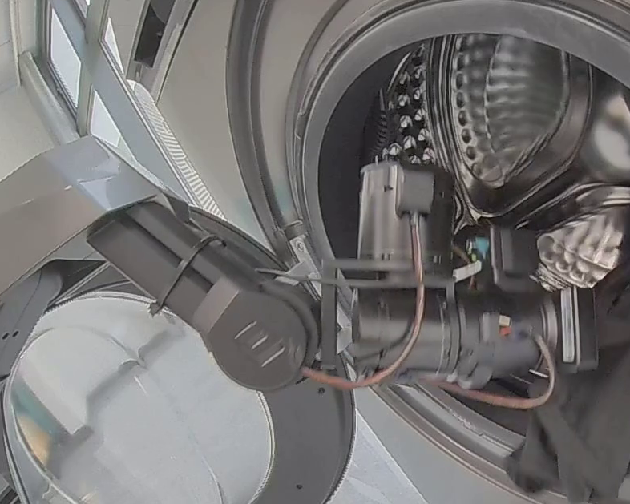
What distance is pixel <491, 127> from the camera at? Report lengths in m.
The depth is 0.496 meters.

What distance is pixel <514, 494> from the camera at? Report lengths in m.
The depth is 0.332 meters.

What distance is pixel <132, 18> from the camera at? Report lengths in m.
The depth is 0.348 meters.

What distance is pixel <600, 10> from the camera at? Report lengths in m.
The depth is 0.113 meters.

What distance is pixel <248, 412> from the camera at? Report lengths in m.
The depth is 0.391 meters.

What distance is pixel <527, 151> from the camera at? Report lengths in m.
The depth is 0.460 meters.

